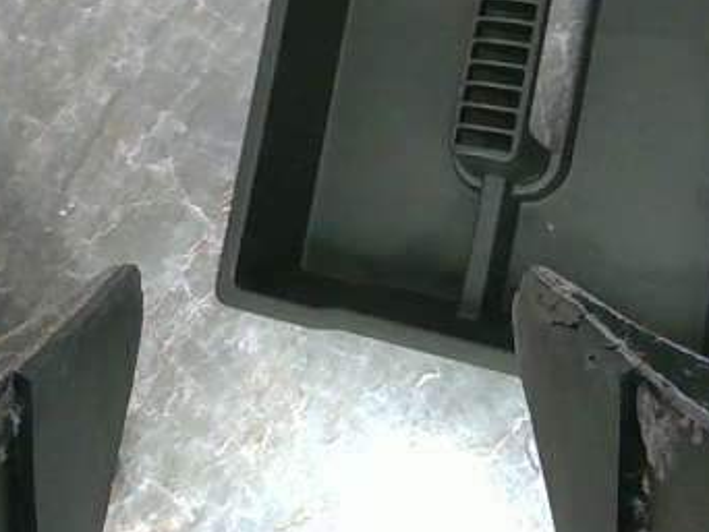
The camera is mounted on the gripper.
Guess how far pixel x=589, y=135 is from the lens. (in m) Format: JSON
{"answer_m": 0.328}
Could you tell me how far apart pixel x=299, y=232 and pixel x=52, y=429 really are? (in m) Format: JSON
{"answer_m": 0.269}
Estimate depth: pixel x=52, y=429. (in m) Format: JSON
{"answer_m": 0.104}
